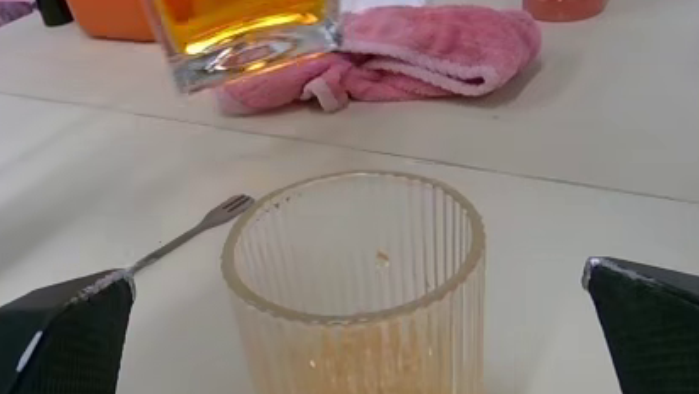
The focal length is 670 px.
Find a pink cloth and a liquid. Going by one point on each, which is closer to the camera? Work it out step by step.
Pink cloth: pixel (404, 55), depth ~ 44.0 cm
Liquid: pixel (586, 0), depth ~ 51.6 cm
Compare the depths: 44.0 < 51.6
Closer: pink cloth
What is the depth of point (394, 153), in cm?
39.6
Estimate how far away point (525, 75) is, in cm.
45.6
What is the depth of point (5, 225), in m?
0.40
